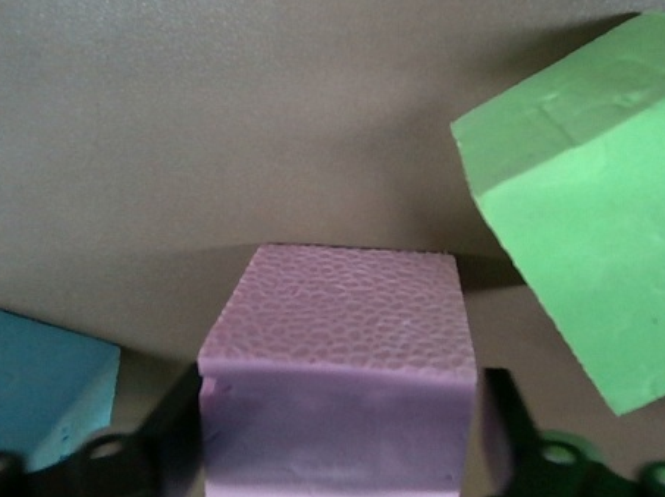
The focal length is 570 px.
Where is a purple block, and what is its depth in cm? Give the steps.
Pixel: (336, 361)
Endpoints: (203, 390), (474, 390)
Size in the image = 474 - 203 = 271 px
Actual size ≈ 5.8 cm
Distance = focal length * actual size / size in the image = 570 * 5.8 / 271 = 12.2 cm
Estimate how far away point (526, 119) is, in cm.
12.8
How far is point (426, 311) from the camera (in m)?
0.141
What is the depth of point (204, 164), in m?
0.168
